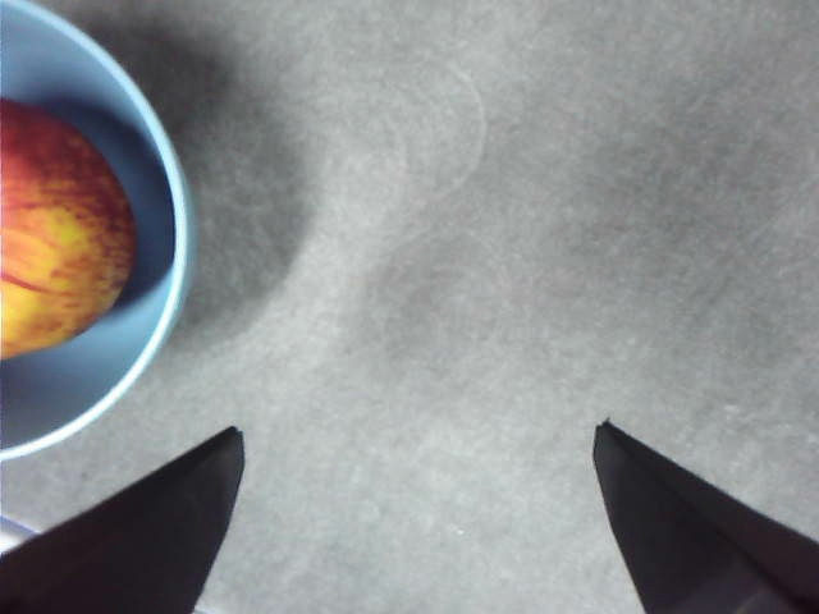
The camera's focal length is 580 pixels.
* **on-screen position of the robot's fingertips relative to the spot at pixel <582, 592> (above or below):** above
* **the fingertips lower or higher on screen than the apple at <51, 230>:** lower
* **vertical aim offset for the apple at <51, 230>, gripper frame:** up by 3.8cm
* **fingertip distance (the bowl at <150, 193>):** 13.3cm
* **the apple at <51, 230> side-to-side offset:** left by 9.0cm
